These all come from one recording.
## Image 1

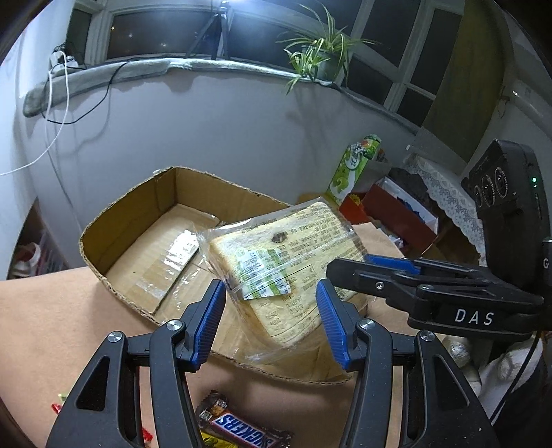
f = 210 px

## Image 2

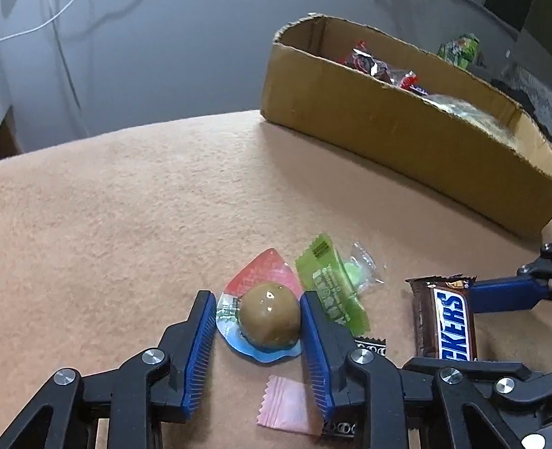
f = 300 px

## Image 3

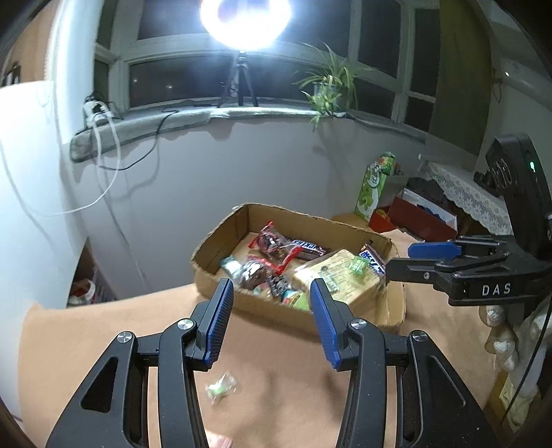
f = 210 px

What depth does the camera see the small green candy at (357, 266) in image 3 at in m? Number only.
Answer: 0.266
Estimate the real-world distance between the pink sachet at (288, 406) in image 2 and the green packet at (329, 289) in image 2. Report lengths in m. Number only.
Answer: 0.052
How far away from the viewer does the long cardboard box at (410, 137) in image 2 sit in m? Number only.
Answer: 0.174
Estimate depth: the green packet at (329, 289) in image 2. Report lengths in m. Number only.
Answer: 0.125
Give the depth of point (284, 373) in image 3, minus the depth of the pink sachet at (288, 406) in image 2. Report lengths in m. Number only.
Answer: 0.092
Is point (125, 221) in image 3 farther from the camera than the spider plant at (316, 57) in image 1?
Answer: yes
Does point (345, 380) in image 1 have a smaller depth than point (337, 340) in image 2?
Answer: no
